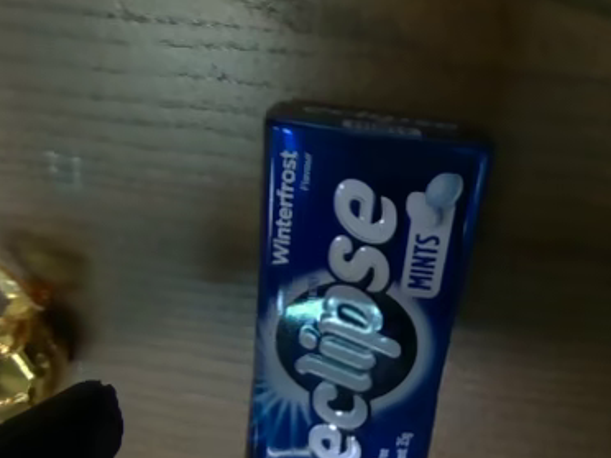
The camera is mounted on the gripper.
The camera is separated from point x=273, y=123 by 9.1 centimeters.
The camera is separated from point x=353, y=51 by 10.6 centimeters.
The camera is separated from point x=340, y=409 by 10.5 centimeters.
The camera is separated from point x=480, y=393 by 12.8 centimeters.
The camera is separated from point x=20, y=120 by 12.0 centimeters.
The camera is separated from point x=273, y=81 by 11.0 centimeters.
